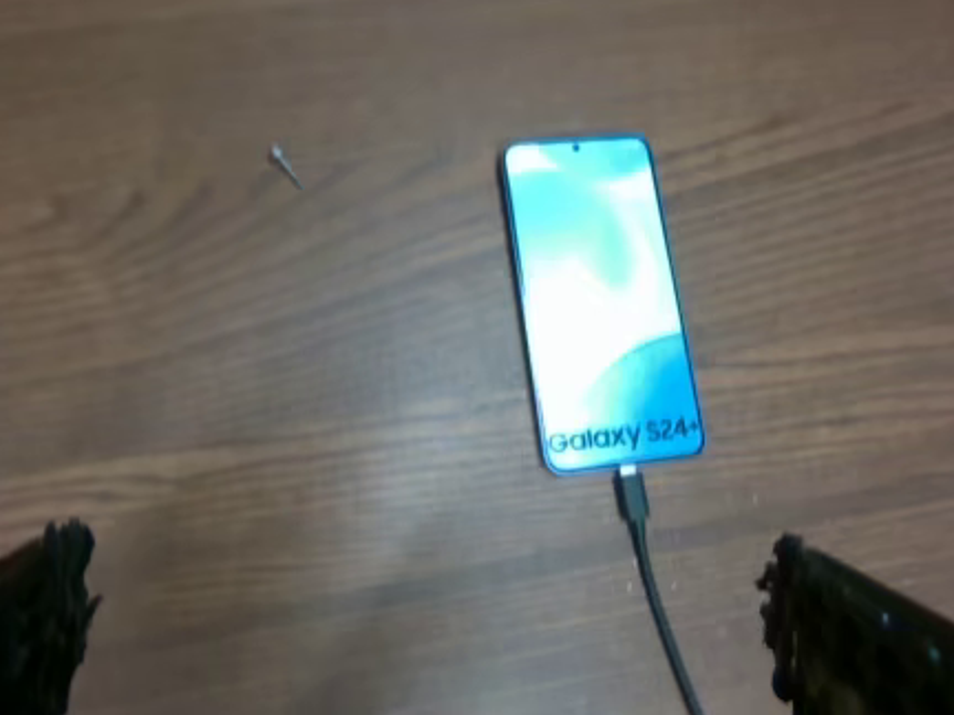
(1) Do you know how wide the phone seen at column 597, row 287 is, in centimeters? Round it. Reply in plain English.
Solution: The estimated width of the phone seen at column 597, row 287 is 7 centimeters.
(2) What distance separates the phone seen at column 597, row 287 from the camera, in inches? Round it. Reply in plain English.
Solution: Seen from the camera, the phone seen at column 597, row 287 lies at a depth of 13 inches.
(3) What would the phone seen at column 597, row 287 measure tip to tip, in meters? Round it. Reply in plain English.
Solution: The actual length of the phone seen at column 597, row 287 is close to 0.16 meters.
